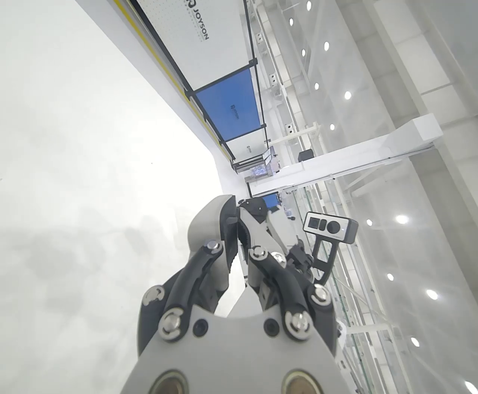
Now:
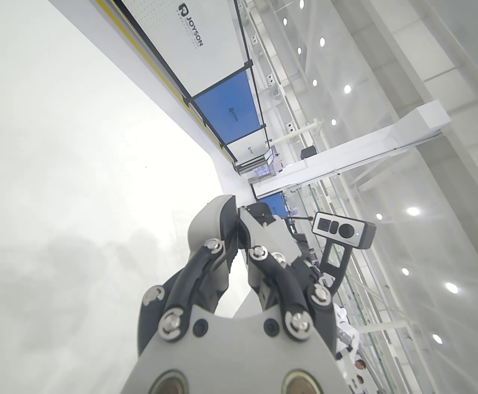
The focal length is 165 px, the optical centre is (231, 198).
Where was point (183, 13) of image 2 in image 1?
[190, 4]
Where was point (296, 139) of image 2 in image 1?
[294, 141]
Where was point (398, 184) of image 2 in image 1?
[390, 192]
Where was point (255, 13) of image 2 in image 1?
[262, 10]
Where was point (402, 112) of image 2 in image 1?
[399, 122]
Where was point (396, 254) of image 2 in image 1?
[382, 260]
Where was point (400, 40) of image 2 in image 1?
[402, 51]
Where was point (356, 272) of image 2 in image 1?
[343, 275]
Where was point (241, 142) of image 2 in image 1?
[240, 140]
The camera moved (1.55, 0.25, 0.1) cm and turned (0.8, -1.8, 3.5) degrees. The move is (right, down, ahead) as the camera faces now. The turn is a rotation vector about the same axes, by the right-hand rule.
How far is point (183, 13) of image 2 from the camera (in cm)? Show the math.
In image 1: (190, 4)
Lens distortion: small
Corrected for the turn = (190, 4) rotated by (-0.8, 1.8, -3.5) degrees = (185, 14)
Parallax in x = 185 - 183 = 2 px, too small to triangulate
Estimated depth ≈ 125.7 cm
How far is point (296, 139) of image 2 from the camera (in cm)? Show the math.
In image 1: (294, 141)
Lens distortion: small
Corrected for the turn = (294, 141) rotated by (-0.8, 1.8, -3.5) degrees = (296, 139)
Parallax in x = 296 - 296 = 0 px, too small to triangulate
Estimated depth ≈ 435.9 cm
